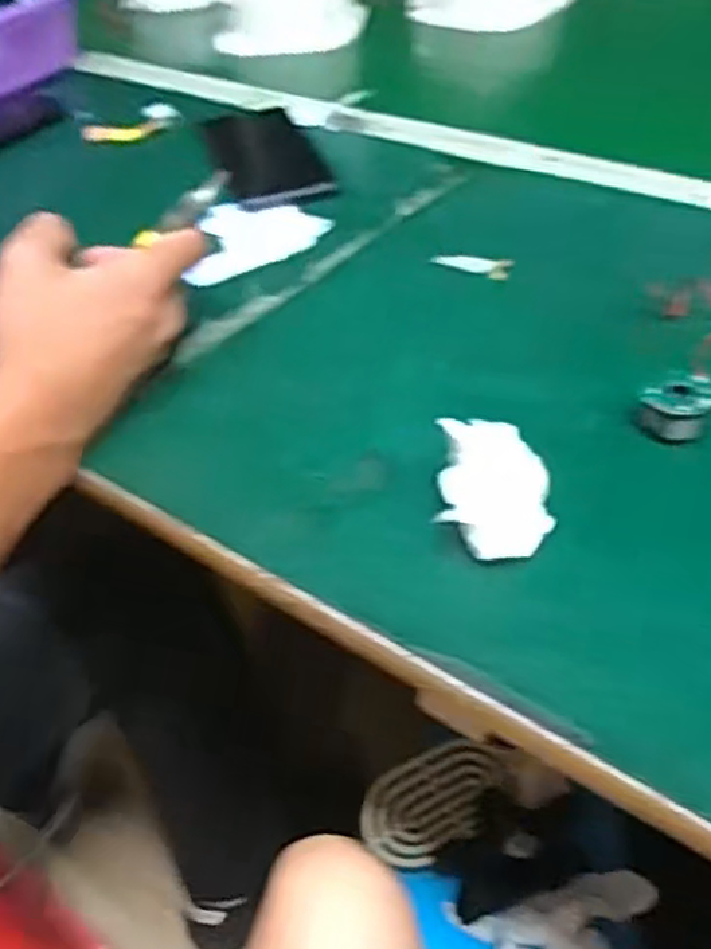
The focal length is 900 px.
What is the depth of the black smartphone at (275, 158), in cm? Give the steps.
Edge pixels: (210, 165), (330, 165)
True size across the view ≈ 9.1 cm
Apparent size = 330 - 210 = 120 px
Distance = focal length * true size / apparent size = 900 * 9.1 / 120 = 68.2 cm
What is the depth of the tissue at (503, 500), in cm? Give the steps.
Edge pixels: (495, 421), (495, 563)
True size across the view ≈ 6.1 cm
Apparent size = 563 - 421 = 142 px
Distance = focal length * true size / apparent size = 900 * 6.1 / 142 = 38.7 cm
